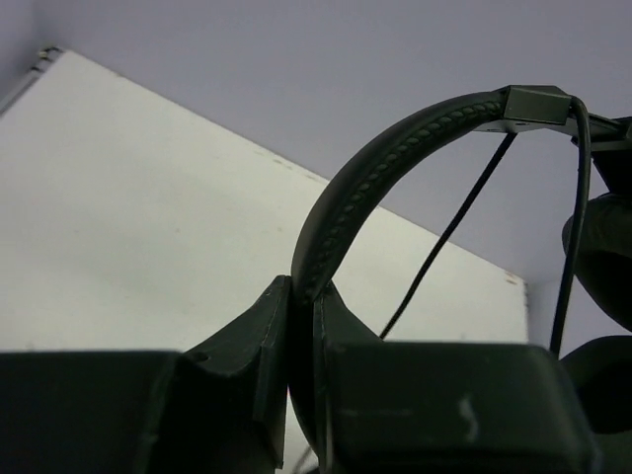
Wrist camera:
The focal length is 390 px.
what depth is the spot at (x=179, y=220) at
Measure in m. ~0.640 m
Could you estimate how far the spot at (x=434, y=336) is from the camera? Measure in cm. ~77.7 cm
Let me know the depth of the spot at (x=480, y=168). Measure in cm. ~70.7 cm
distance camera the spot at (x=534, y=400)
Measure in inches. ~1.3 in
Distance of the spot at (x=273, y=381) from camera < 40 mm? no
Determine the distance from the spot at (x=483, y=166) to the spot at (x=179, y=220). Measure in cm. ~54.6 cm
